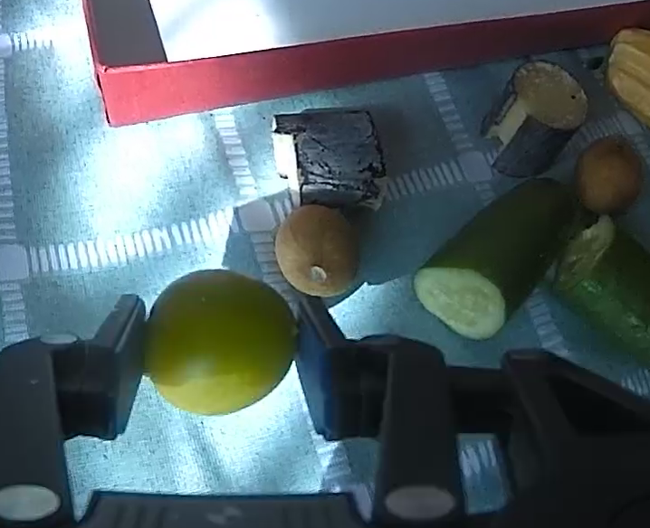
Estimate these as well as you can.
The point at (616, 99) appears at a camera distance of 29.1 centimeters.
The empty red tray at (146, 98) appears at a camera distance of 22.9 centimeters.
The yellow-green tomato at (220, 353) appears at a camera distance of 14.0 centimeters.
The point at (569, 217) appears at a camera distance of 24.0 centimeters.
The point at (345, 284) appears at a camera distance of 22.1 centimeters.
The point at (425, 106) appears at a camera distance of 27.1 centimeters.
